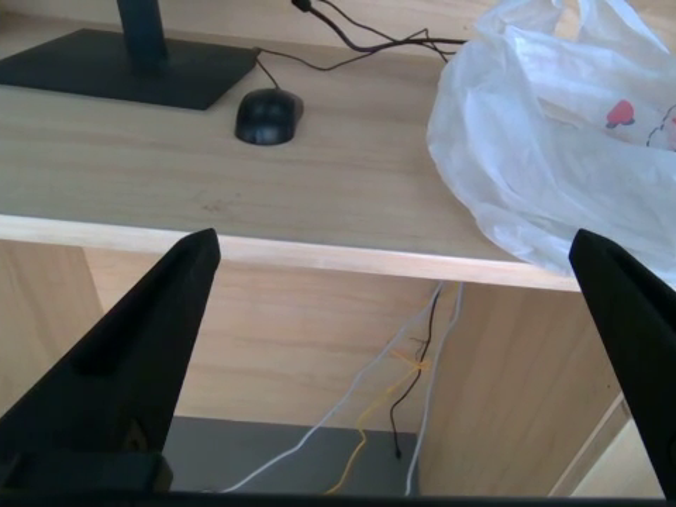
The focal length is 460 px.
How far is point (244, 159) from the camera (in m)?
0.371
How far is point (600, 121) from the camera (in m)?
0.475
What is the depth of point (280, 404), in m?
1.166
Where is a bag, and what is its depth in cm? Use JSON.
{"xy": [595, 138], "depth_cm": 24.8}
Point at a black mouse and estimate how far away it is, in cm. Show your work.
Pixel: (269, 113)
Endpoints: (237, 116), (300, 116)
Apparent size = 300 - 237 = 63 px
Real size ≈ 5.6 cm
Depth = focal length × real size / apparent size = 460 × 5.6 / 63 = 40.9 cm
